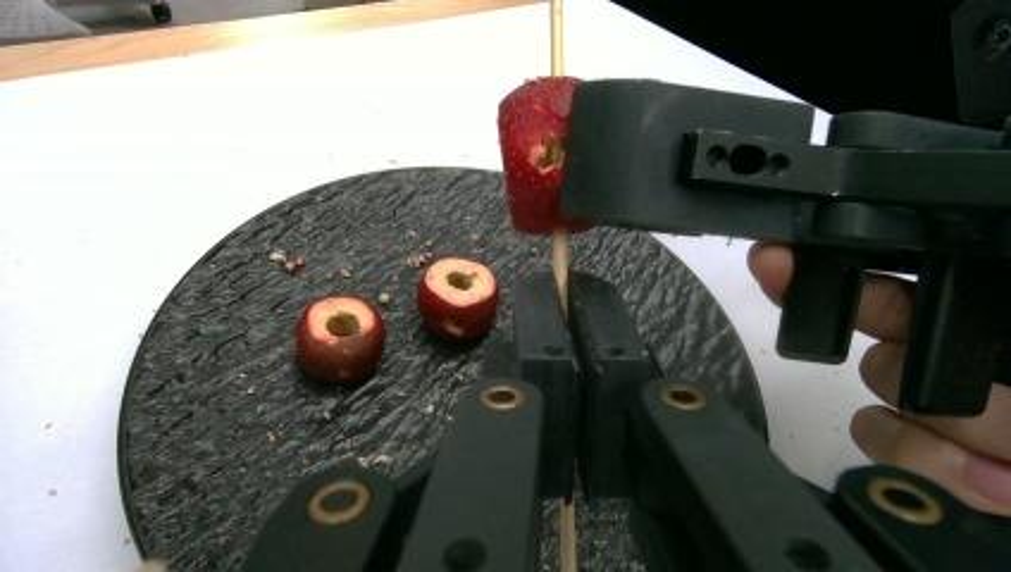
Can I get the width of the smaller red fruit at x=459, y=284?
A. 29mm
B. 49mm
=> A.
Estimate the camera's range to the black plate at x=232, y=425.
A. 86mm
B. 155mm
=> B.
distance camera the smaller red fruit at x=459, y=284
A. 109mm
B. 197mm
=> B.
